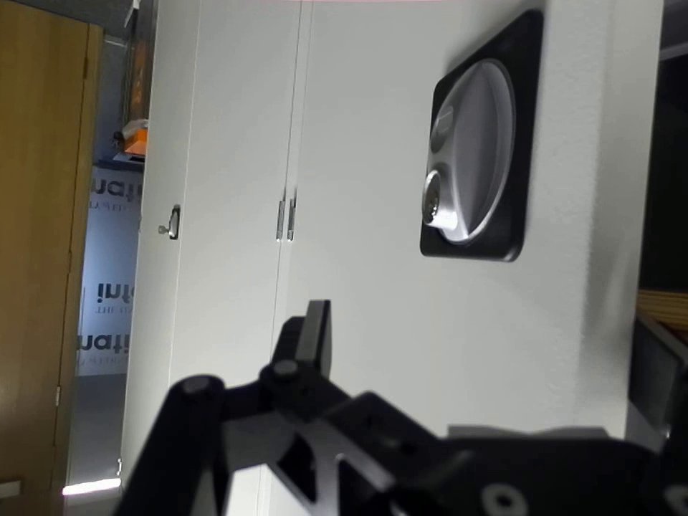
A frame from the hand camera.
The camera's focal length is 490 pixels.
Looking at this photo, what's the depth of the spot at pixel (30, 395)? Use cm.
The depth is 246.9 centimetres.
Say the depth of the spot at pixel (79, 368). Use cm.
Its depth is about 265.6 centimetres.
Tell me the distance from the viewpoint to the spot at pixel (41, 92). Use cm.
Roughly 250.9 centimetres from the viewpoint.
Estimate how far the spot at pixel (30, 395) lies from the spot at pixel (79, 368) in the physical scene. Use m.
I get 0.249 metres.
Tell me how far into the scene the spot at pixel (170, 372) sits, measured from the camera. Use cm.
Estimated at 131.8 centimetres.
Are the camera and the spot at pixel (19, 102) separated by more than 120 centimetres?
yep
